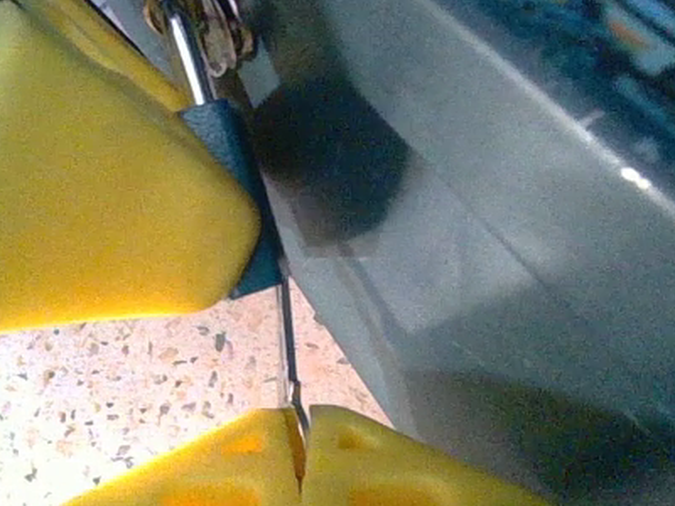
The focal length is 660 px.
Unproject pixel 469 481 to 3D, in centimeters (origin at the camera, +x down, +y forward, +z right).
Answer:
(2.4, 7.3, 1.4)

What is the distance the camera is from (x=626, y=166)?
42 mm

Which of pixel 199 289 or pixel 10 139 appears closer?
pixel 10 139

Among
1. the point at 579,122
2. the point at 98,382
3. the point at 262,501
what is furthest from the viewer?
the point at 98,382

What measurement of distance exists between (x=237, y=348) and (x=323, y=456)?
92 millimetres

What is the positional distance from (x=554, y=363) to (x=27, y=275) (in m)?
0.052

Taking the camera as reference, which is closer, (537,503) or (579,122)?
(579,122)

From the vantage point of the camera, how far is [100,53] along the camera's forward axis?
0.242 feet

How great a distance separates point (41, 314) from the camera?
6.7 centimetres

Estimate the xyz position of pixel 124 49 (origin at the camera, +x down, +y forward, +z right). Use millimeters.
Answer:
(-31, 95, -32)

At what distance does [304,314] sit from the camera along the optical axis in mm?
165

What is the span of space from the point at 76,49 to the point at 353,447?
0.055 m

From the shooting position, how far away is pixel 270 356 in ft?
0.536

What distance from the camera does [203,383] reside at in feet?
0.543

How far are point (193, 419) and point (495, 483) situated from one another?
106 mm

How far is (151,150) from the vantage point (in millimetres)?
67

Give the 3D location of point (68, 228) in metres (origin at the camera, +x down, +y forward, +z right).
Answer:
(-0.002, 0.065, -0.027)

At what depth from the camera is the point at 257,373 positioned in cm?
16.3

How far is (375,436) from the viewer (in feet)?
0.272

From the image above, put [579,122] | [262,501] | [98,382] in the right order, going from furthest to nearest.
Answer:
[98,382] > [262,501] > [579,122]

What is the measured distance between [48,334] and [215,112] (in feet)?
0.421

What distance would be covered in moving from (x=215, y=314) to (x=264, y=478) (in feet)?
0.335
